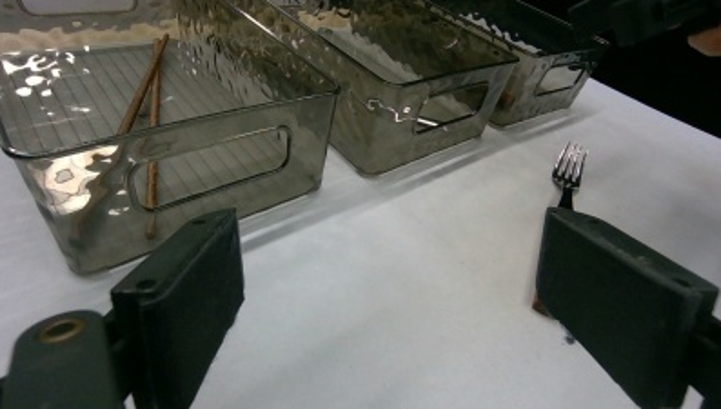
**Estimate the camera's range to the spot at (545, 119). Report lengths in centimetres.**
43.4 cm

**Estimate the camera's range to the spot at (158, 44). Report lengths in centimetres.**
36.2 cm

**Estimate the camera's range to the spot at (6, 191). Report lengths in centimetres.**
22.1 cm

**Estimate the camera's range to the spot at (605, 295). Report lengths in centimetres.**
7.7 cm

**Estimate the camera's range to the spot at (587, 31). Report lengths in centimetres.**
27.2 cm

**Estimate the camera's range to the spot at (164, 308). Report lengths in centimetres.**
6.1 cm

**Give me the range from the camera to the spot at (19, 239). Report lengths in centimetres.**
20.2 cm

